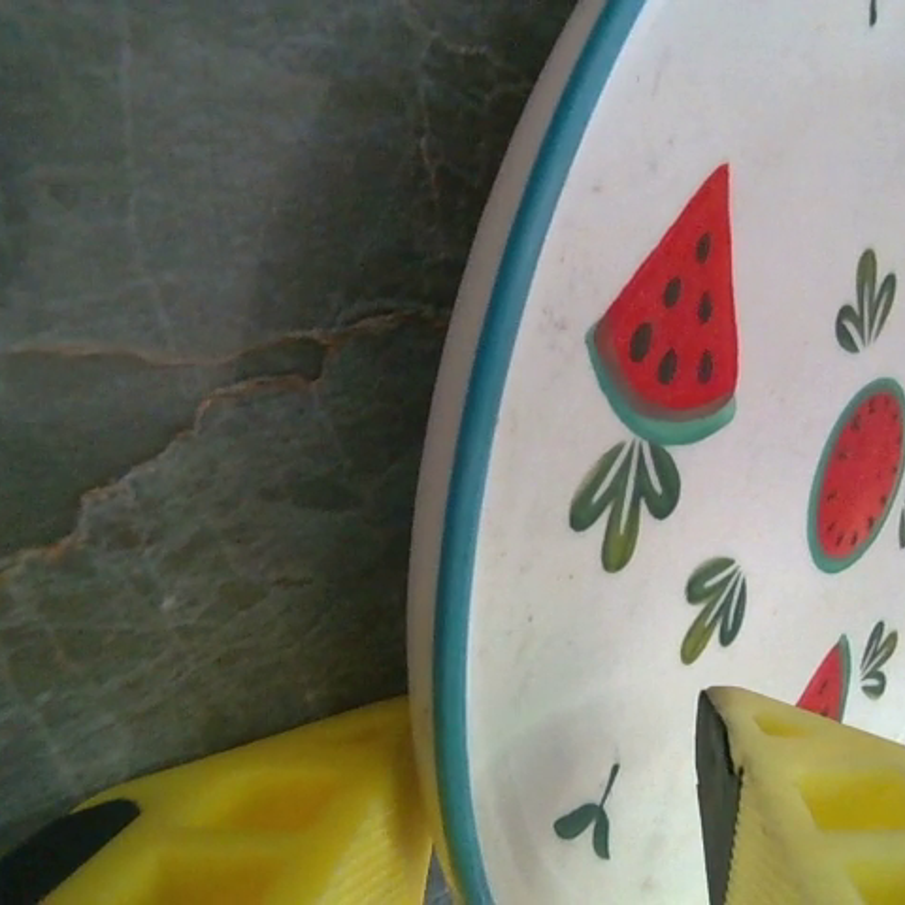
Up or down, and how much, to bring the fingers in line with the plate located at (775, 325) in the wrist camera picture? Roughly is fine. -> Up 0.04 meters
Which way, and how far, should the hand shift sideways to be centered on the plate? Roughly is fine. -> Right 0.03 meters
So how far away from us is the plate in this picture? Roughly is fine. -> 0.11 meters
